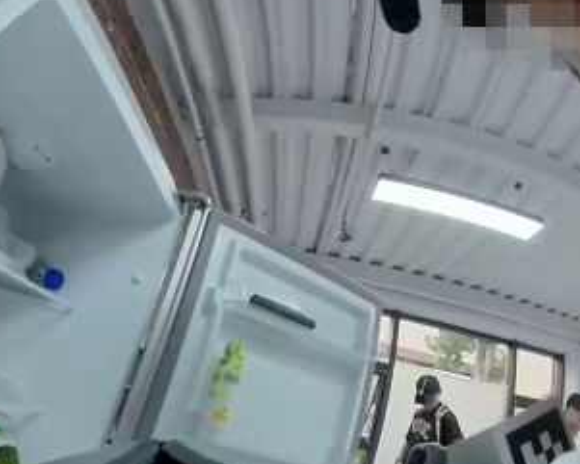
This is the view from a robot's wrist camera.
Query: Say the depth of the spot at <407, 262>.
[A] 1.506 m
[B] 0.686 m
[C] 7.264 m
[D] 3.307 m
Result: D
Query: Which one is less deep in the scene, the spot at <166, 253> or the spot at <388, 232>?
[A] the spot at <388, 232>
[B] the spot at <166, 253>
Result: B
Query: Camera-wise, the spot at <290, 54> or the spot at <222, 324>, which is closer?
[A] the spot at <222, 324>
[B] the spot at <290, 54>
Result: A
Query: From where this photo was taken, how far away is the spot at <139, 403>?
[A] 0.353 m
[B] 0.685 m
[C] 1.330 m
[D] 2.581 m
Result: A
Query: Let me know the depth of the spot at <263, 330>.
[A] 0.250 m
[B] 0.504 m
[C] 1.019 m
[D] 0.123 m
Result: B
